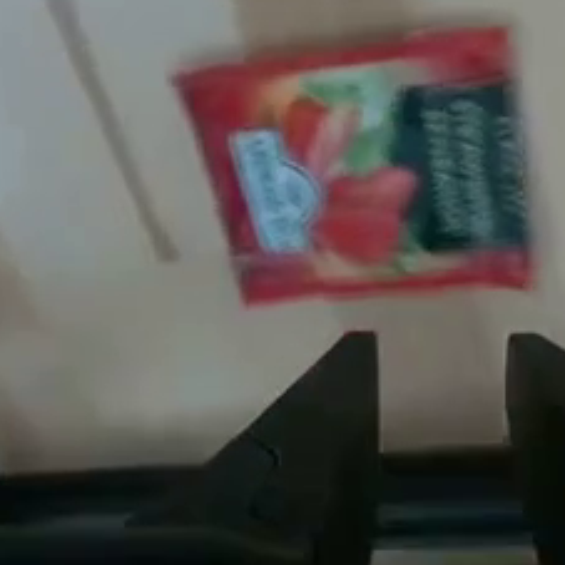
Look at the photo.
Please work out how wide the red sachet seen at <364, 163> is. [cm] It measures about 7.5 centimeters.
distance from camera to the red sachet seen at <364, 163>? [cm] 18.9 centimeters.
